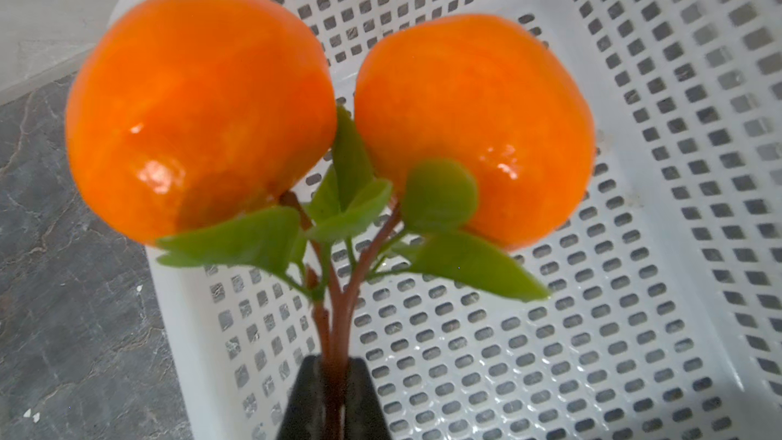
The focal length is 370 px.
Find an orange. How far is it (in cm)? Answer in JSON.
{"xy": [201, 117], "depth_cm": 8.2}
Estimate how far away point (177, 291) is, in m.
0.134
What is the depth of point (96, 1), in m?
0.228
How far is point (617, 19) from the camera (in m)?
0.195
